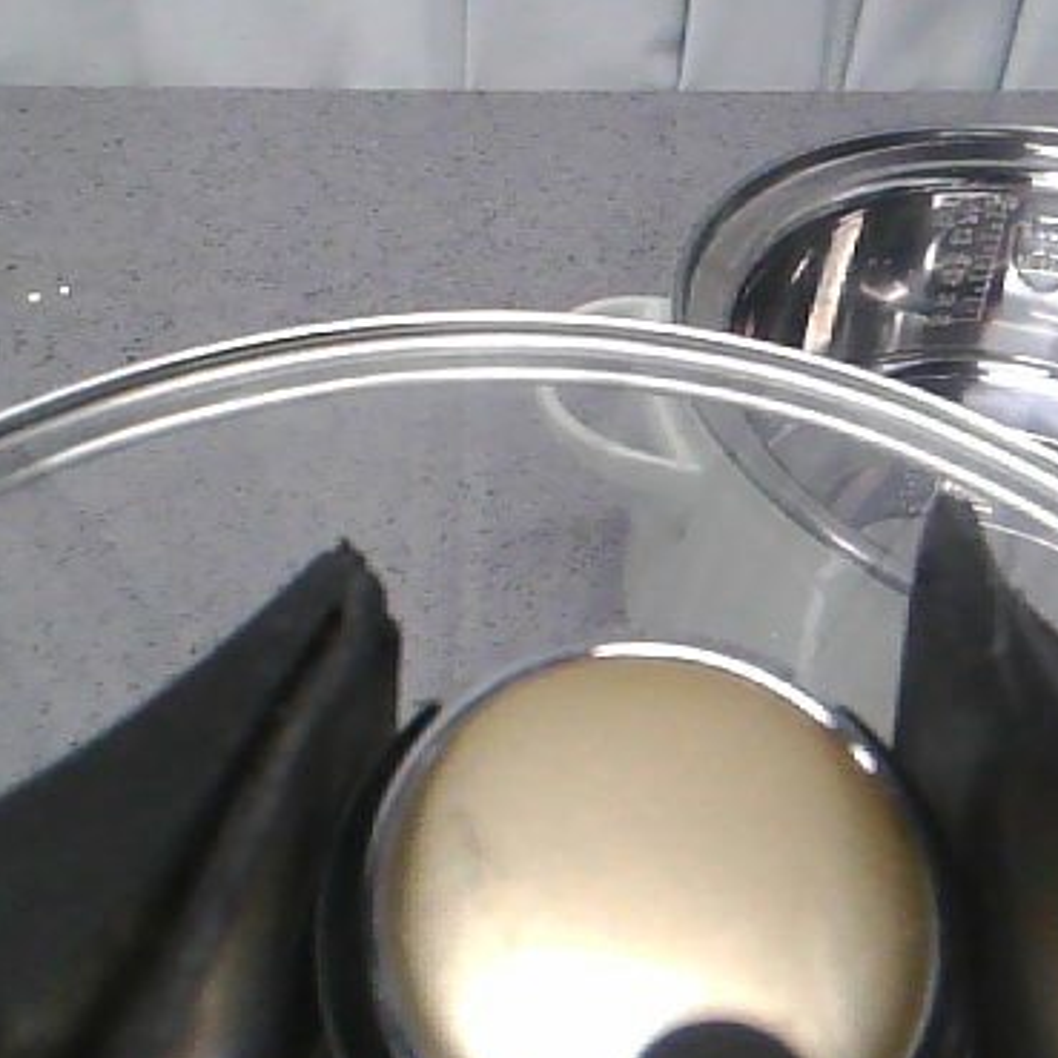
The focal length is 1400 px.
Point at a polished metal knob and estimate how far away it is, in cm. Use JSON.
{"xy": [655, 870], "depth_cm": 9.5}
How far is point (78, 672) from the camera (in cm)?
42.4
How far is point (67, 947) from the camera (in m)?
0.067
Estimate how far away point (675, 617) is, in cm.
40.3
